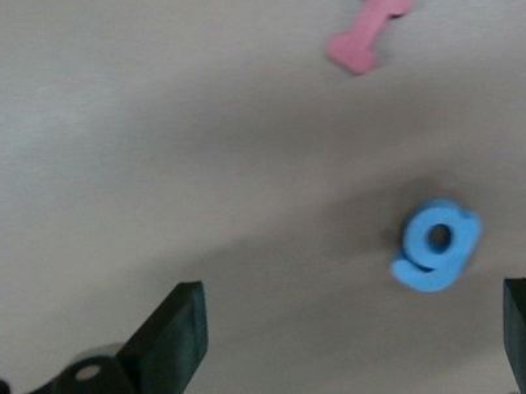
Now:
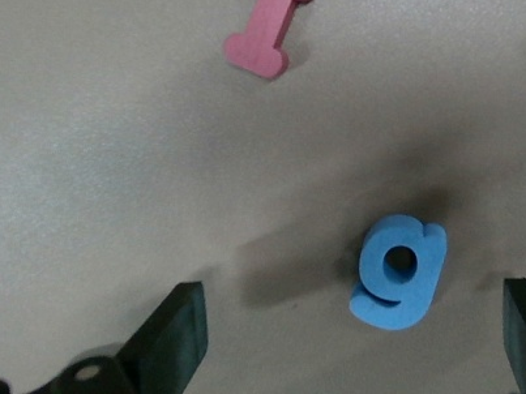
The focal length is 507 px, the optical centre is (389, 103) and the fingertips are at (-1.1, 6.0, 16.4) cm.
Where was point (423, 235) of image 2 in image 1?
[462, 218]
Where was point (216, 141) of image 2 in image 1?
[300, 118]
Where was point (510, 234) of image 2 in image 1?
out of view
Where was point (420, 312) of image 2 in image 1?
[450, 279]
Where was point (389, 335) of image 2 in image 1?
[420, 296]
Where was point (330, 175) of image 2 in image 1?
[394, 159]
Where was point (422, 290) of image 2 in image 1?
[453, 261]
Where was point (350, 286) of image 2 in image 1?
[393, 252]
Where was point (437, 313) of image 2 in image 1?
[462, 282]
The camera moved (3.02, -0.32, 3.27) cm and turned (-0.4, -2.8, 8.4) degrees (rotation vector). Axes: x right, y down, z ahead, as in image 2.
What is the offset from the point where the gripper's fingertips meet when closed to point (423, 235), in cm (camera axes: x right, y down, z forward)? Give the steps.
Match in image 1: (462, 218)
Lens distortion: small
Without the rotation = (462, 218) rotated by (0.4, 2.8, -8.4) degrees = (503, 202)
Shift in x = 503 − 423 = 80 px
Pixels from centre = 503 − 389 = 114 px
Depth = (focal length × move right − pixels from centre × move ahead) ÷ shift = (507 × 3.02 − 114 × 3.27) ÷ 80 = (1531.14 − 372.78) ÷ 80 = 1158.36 ÷ 80 = 14.5 cm
Right of the camera = (x − centre x) × depth ÷ focal length = (423 − 389) × 14.5 ÷ 507 = 1.0 cm
Down from the camera = (y − centre y) × depth ÷ focal length = (235 − 103) × 14.5 ÷ 507 = 3.8 cm
Offset = (right, down, depth) − fingertips = (1.0, 3.8, 14.5) − (-1.1, 6.0, 16.4) = (2.1, -2.2, -1.9) cm
Would the fingertips close on that exact spot? no
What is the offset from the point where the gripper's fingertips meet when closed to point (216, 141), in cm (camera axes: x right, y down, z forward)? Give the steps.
Match in image 1: (300, 118)
Lens distortion: small
Without the rotation = (300, 118) rotated by (0.4, 2.8, -8.4) degrees = (328, 125)
Shift in x = 328 − 216 = 112 px
Pixels from centre = 328 − 389 = -61 px
Depth = (focal length × move right − pixels from centre × move ahead) ÷ shift = (507 × 3.02 − (-61) × 3.27) ÷ 112 = (1531.14 − (-199.47)) ÷ 112 = 1730.61 ÷ 112 = 15.5 cm
Right of the camera = (x − centre x) × depth ÷ focal length = (216 − 389) × 15.5 ÷ 507 = -5.3 cm
Down from the camera = (y − centre y) × depth ÷ focal length = (141 − 103) × 15.5 ÷ 507 = 1.2 cm
Offset = (right, down, depth) − fingertips = (-5.3, 1.2, 15.5) − (-1.1, 6.0, 16.4) = (-4.2, -4.8, -0.9) cm
Would the fingertips close on that exact spot? no
